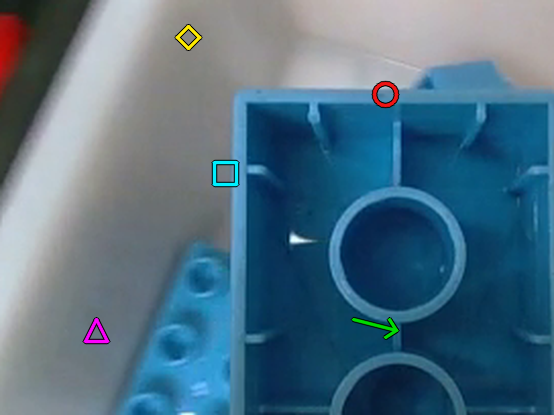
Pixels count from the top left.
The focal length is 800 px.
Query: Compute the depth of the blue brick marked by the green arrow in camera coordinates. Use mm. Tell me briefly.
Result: Close to 77 mm.
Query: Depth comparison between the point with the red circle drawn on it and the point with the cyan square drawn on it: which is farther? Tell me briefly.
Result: The point with the cyan square drawn on it is further away.
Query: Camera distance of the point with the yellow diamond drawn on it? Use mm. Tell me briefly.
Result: Depth: 157 mm.
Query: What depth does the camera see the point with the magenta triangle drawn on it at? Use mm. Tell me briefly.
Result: Looks like 160 mm.
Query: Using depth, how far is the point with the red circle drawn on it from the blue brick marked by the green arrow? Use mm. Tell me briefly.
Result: Approximately 23 mm.
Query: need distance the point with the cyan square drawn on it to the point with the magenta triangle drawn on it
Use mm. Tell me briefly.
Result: Somewhere around 58 mm.
